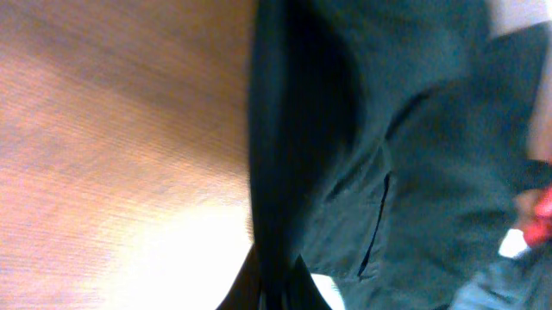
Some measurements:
In camera coordinates, point <88, 227> has a depth of 14.1 cm.
The range from the camera to point <41, 35> is 12.2 cm.
The distance between the lens and point <50, 159> is 12.9 cm.
The 3D distance between point <41, 35> and point <121, 65> comes to 3.2 cm.
